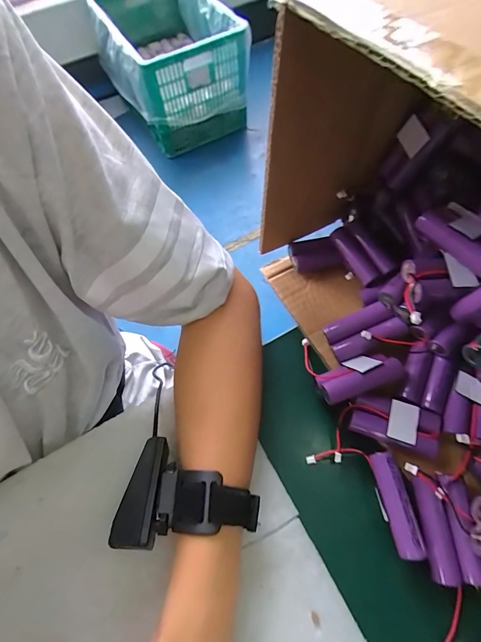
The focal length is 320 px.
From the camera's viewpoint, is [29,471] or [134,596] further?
[29,471]

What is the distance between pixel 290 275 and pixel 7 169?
25.3 cm

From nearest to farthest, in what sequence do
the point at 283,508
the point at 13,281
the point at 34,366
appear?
the point at 13,281 → the point at 34,366 → the point at 283,508

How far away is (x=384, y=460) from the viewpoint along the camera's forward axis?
0.23 metres

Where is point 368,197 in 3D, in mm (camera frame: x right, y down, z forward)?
(131, -126, 324)

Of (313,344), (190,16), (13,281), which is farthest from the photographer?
(190,16)

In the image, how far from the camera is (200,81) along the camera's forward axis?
1233 millimetres

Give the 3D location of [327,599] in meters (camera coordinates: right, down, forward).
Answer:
(0.060, 0.191, 0.218)

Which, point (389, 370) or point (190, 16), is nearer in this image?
point (389, 370)

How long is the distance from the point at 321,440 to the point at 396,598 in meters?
0.11

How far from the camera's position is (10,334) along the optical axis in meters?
0.19

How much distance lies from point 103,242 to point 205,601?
214 millimetres

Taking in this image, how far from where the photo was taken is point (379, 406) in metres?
0.26

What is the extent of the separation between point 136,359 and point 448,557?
0.38m

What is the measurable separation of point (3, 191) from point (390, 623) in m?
0.35

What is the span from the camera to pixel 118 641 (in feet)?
0.71

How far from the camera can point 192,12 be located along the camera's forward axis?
1.39m

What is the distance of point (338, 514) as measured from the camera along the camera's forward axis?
0.24 meters

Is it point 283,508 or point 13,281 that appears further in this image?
point 283,508

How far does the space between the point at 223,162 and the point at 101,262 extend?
1534mm

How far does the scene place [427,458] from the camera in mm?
243

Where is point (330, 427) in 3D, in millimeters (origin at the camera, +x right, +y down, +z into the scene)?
(77, 91, 272)

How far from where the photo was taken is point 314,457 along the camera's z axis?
0.870 ft
